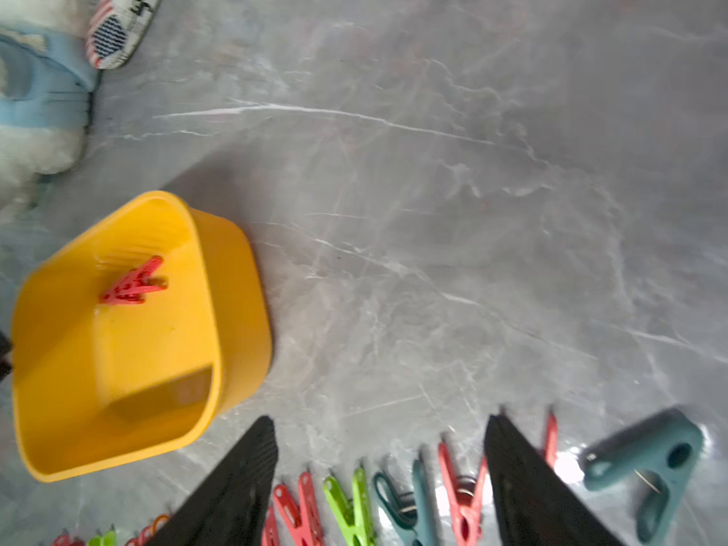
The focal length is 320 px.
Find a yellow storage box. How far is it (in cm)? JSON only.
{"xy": [127, 375], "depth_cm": 32.3}
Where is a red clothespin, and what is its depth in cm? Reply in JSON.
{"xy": [465, 504], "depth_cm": 19.0}
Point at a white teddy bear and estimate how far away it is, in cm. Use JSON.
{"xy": [21, 73], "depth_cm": 30.0}
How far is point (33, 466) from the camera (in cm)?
25.2
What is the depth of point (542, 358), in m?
0.19
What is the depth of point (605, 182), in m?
0.18
